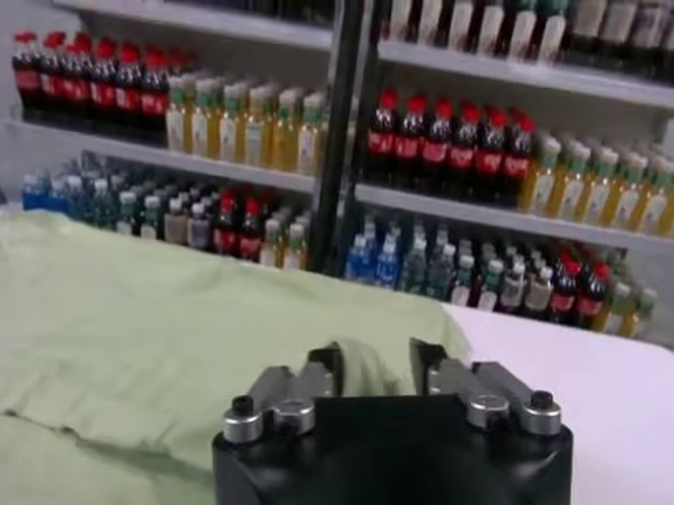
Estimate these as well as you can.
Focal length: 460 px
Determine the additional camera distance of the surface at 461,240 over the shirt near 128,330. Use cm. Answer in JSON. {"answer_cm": 91.9}
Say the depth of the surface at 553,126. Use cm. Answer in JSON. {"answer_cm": 137.5}
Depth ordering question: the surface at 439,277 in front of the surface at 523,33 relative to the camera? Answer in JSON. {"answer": false}
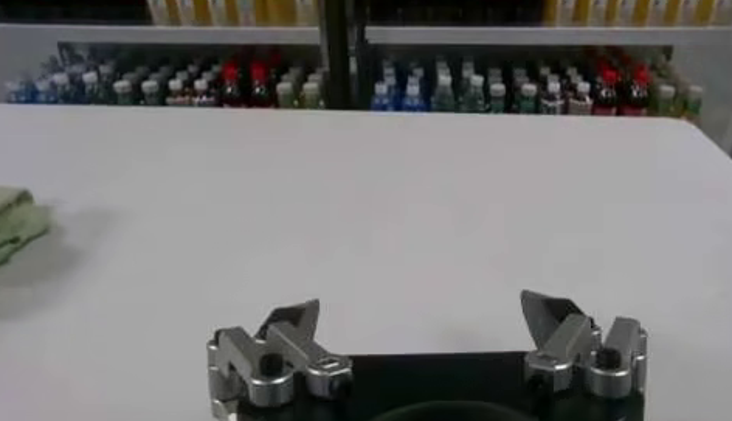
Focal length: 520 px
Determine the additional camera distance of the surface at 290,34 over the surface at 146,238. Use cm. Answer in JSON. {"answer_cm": 83.1}
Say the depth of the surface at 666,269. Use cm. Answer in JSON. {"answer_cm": 35.1}
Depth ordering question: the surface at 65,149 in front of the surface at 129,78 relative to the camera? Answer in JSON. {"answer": true}
